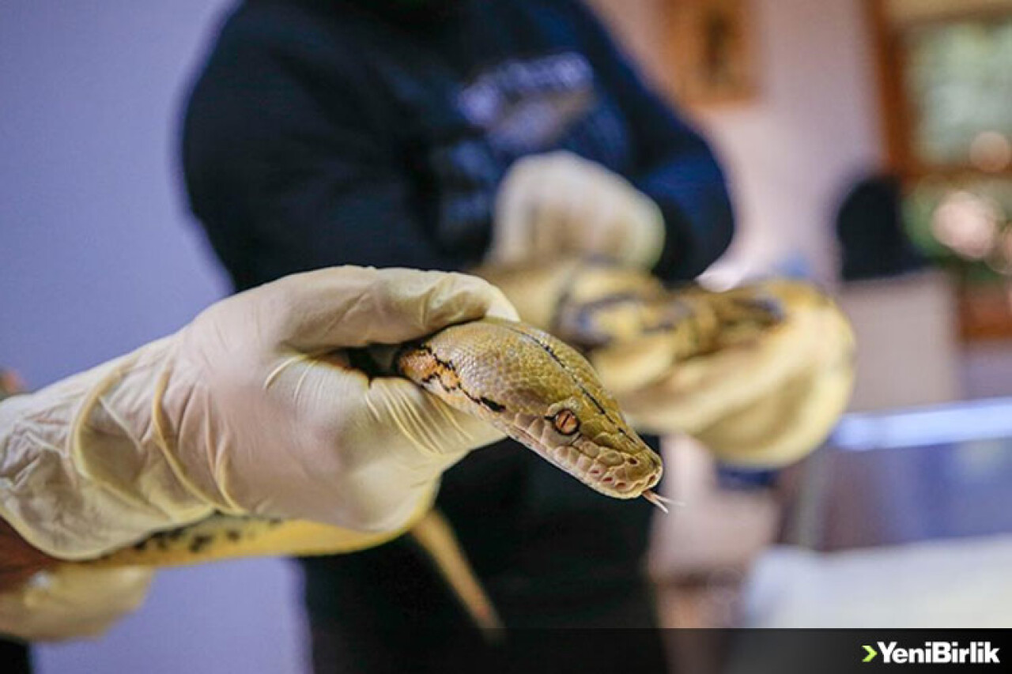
(1) If I'm looking through this camera, how far away is the surface at 642,224? Use centimeters. Answer in a sentence.
Solution: The surface at 642,224 appears at a camera distance of 107.7 centimeters.
(2) I want to know how far the white latex glove near 572,215 is from the camera. Use centimeters. Answer in a sentence.
Solution: From the lens, the white latex glove near 572,215 is about 98.2 centimeters away.
(3) does the surface at 485,129 exceed 200 centimeters in distance from the camera
Solution: Nope.
(4) How far is the surface at 485,570 from me, looking through this camera? Use centimeters. Answer in a sentence.
Solution: The camera depth at the surface at 485,570 is 108.1 centimeters.
(5) For this image, determine the depth of the surface at 811,354. Use centimeters. Answer in a sentence.
Solution: The range from the camera to the surface at 811,354 is 106.1 centimeters.
